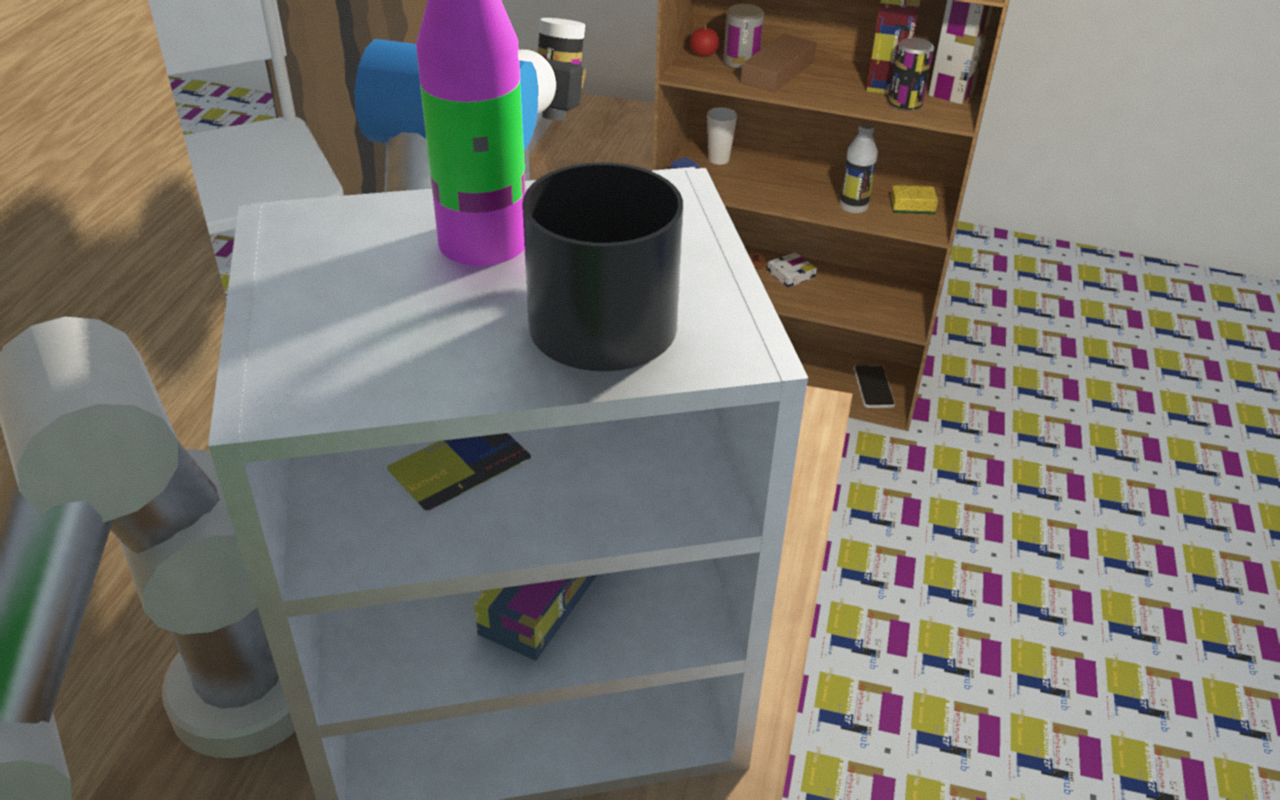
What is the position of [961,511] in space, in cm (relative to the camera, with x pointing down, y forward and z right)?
(23.6, 242.2, 68.1)

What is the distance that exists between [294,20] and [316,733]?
94.93 inches

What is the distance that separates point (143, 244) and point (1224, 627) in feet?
6.597

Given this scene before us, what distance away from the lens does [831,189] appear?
8.039 feet

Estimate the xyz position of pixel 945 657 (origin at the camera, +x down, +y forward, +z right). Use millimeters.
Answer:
(480, 2133, 570)

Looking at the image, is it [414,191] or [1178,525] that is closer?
[414,191]

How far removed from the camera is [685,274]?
74.3 cm

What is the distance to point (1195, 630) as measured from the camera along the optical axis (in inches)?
86.34

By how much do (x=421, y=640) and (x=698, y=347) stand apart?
32.5 cm

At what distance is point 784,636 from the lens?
40.63 inches

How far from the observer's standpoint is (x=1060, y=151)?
309.2 cm

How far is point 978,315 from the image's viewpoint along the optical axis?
296.2 cm

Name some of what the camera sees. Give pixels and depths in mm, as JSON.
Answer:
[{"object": "mug", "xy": [602, 282], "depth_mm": 625}]

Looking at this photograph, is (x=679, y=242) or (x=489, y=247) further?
(x=489, y=247)

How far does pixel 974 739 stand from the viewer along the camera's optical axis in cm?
200.0

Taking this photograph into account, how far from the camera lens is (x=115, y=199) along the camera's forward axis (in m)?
1.216

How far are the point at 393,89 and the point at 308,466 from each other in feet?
1.244

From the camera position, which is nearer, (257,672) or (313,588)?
(313,588)
